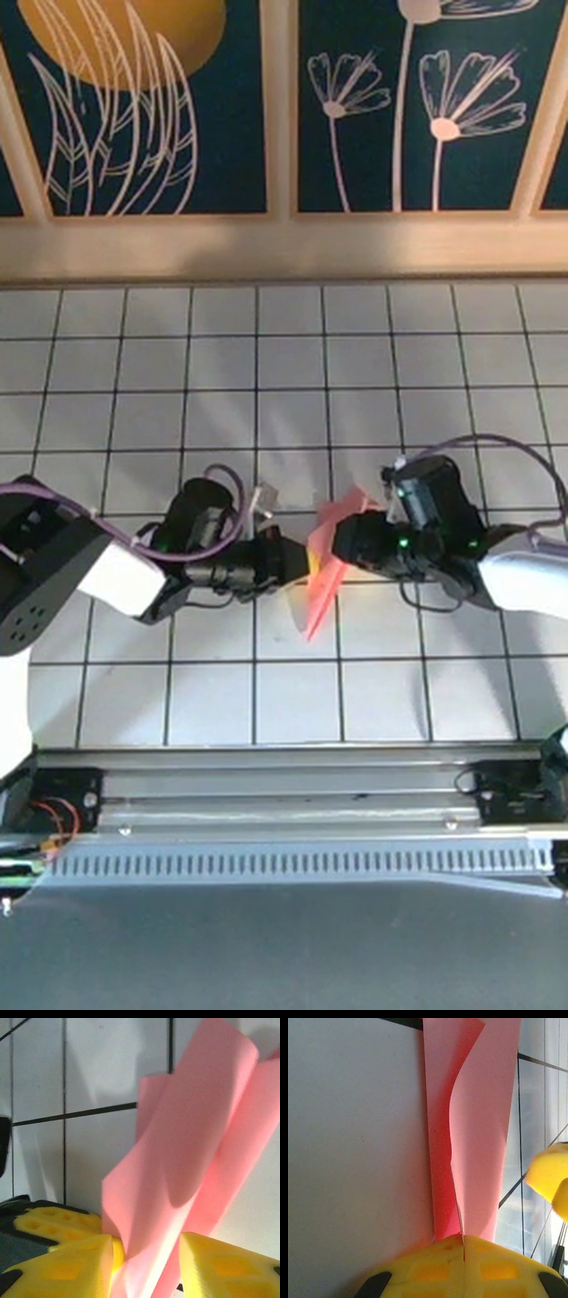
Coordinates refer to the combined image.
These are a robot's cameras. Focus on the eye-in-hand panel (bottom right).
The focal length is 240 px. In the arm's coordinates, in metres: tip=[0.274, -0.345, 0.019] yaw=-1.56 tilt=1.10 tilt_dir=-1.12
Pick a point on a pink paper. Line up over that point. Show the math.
Pink paper: pixel (476, 1136)
Going straight down, the gripper lands at: (439, 1241)
Offset right in the picture: about 0.026 m
Offset up in the picture: about 0.045 m
Picture right, in the arm's axes = (cos(yaw), sin(yaw)) = (cos(-1.56), sin(-1.56)) = (0.011, -1.000)
Picture up, in the arm's axes = (-sin(yaw), cos(yaw)) = (1.000, 0.011)
Move = offset right * picture right + offset up * picture up = 0.026 * (0.011, -1.000) + 0.045 * (1.000, 0.011) = (0.045, -0.026) m
Goal = tip + move = (0.274, -0.345) + (0.045, -0.026) = (0.319, -0.371) m
Distance to move = sqrt(0.045^2 + (-0.026)^2) = 0.052 m
Lined up already (within 0.02 m)? 0.052 >= 0.02, so no
